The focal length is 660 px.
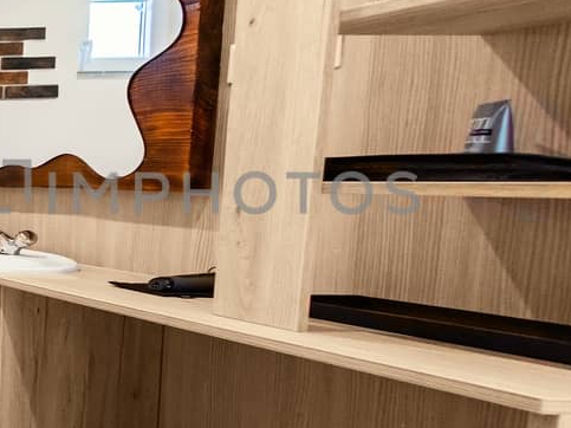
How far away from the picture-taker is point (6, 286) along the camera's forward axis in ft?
4.62

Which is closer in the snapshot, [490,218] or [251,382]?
[490,218]

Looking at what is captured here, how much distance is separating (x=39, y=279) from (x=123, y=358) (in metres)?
0.30

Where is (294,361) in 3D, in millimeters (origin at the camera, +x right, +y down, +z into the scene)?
(-6, 288, 1351)

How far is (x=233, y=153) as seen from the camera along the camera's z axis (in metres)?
1.09

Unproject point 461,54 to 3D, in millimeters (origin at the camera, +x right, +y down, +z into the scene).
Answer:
(260, -261, 1138)

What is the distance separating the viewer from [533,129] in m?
1.09

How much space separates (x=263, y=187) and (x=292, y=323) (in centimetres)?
21

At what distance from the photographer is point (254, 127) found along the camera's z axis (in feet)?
3.47

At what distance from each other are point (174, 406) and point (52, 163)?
0.76 metres

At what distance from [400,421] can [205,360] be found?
1.59 feet

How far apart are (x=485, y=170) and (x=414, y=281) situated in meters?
0.34

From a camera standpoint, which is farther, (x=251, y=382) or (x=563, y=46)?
(x=251, y=382)

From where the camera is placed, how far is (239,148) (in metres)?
1.08

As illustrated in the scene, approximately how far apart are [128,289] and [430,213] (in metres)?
0.60

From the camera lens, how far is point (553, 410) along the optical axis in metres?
0.73

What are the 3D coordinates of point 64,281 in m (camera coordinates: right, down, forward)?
(-0.50, 0.15, 1.38)

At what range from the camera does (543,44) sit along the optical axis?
1076 millimetres

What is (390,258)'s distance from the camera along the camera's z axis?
124 cm

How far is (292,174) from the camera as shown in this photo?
3.29 feet
